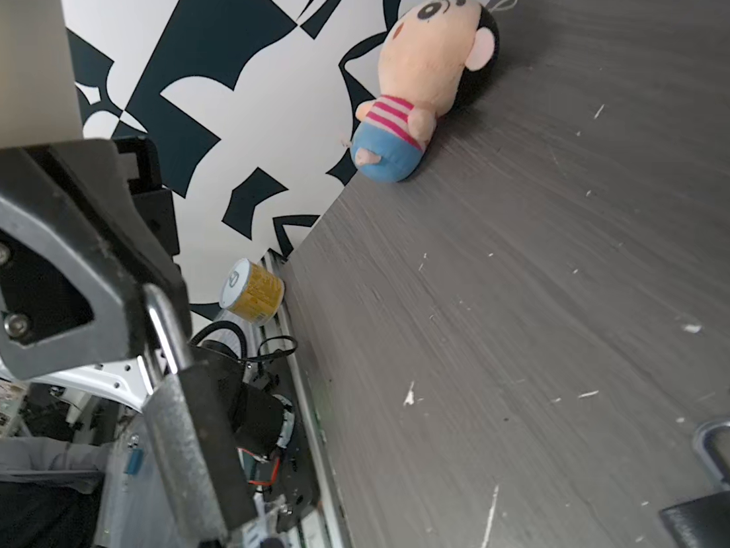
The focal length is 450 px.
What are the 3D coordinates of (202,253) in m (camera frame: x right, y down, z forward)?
(-0.267, -0.033, 0.689)

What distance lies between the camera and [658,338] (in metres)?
0.30

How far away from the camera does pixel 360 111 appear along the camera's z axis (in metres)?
0.55

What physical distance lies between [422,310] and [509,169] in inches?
5.22

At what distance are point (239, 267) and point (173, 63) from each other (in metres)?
0.26

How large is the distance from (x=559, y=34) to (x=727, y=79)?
157mm

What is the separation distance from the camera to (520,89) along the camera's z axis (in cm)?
47.4

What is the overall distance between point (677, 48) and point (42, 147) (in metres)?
0.41

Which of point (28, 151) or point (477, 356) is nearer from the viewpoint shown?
point (28, 151)

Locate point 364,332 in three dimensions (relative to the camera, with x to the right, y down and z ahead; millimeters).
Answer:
(-6, 57, 469)

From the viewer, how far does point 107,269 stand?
86 millimetres

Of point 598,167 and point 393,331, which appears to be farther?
point 393,331

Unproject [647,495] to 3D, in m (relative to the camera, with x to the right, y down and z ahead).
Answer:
(0.135, 0.105, 0.264)

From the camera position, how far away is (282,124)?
631mm

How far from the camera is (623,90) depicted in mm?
396

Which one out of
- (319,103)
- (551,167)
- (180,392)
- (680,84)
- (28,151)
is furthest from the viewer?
(319,103)

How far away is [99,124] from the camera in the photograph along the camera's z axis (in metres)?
0.54

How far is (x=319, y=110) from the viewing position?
0.64 m

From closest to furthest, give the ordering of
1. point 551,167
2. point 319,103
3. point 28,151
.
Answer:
point 28,151, point 551,167, point 319,103

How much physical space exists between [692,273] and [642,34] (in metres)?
0.20

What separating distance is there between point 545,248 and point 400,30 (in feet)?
0.84

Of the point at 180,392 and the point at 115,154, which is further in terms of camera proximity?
the point at 115,154

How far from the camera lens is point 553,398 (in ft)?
1.04
